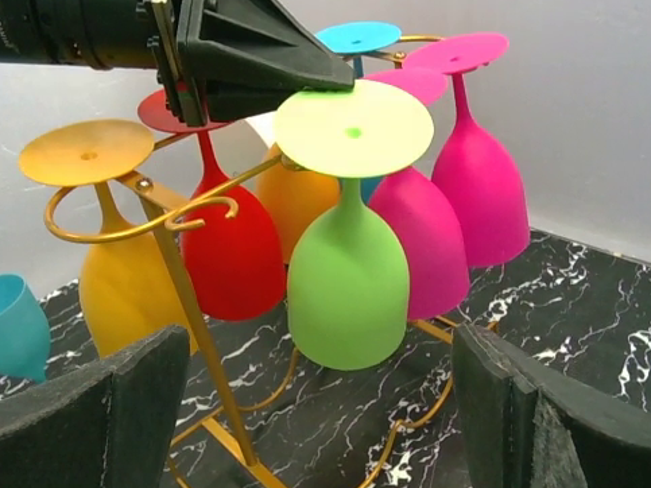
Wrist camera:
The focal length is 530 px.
Is it the point at 128,140 or the point at 541,463 that's closer to the camera? Reply in plain English. The point at 541,463, it seems.
Taking depth into account, what's the distance between the point at 128,140 and the point at 541,463? Use centimetres. Reply in plain English. It's about 30.1 cm.
Distance, the point at 643,299 to the point at 313,436? Use centimetres. Reply in plain English. 41.9 cm or so.
need distance the point at 38,241 to the point at 495,243
Use centimetres. Reply in plain English. Roughly 69.6 cm.
